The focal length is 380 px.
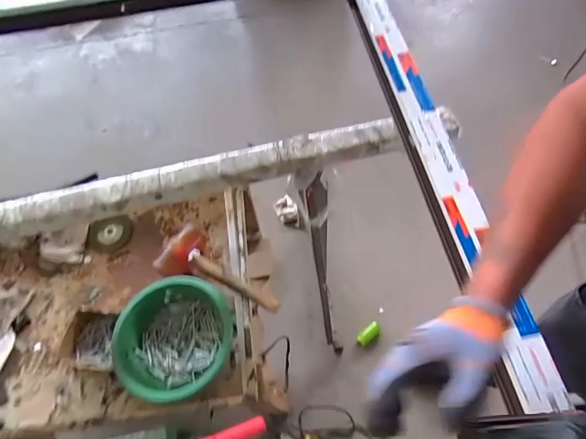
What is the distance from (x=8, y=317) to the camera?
840 millimetres

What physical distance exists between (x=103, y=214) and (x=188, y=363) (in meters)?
0.331

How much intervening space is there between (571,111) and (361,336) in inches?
42.83

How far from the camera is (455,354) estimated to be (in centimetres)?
33.7

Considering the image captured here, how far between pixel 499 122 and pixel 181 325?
70.37 inches

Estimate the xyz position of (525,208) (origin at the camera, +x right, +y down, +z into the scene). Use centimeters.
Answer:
(23.6, -1.1, 38.1)

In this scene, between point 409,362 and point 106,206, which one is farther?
point 106,206

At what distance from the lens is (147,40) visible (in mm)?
2225

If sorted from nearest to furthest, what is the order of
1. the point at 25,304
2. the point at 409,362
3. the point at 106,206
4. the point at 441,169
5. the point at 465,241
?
the point at 409,362
the point at 465,241
the point at 441,169
the point at 106,206
the point at 25,304

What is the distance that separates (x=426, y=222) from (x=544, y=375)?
65.6 centimetres

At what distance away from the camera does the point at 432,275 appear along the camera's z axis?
114.0 cm

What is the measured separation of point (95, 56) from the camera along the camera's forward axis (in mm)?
2347

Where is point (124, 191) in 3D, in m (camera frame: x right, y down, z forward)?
(-0.307, -0.051, 0.699)

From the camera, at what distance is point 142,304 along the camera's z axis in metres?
0.758

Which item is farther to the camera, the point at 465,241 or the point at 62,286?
the point at 62,286

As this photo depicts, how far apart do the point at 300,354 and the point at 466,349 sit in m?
1.104

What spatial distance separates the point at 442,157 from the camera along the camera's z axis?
602 mm

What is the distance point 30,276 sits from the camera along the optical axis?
0.898 meters

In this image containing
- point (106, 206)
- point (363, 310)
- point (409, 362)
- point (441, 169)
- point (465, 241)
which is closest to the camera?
point (409, 362)

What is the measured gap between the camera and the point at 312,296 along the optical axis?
138.1cm

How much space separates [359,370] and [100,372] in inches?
32.88

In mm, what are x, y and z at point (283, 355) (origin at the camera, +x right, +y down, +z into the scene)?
(-30, 411, 1147)

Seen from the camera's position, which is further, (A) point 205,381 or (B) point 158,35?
(B) point 158,35
